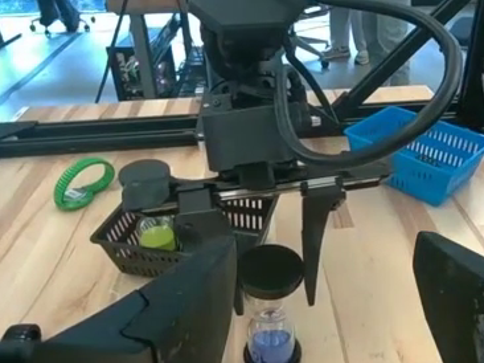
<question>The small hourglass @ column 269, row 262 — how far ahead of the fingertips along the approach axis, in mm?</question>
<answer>161</answer>
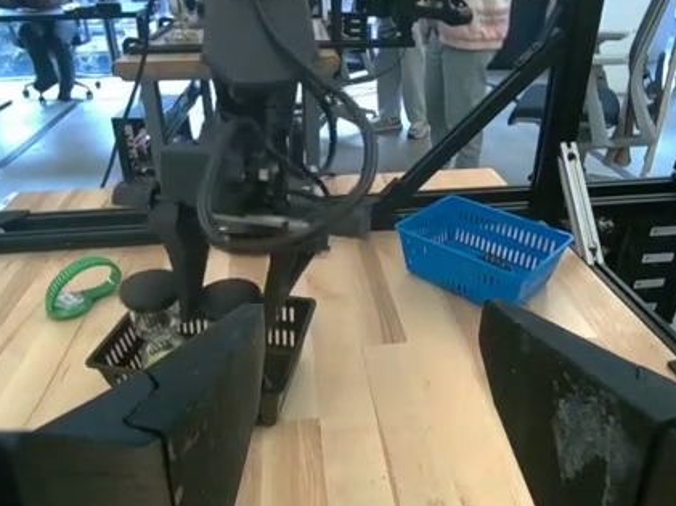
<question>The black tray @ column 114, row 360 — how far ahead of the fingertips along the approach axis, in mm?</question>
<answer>251</answer>
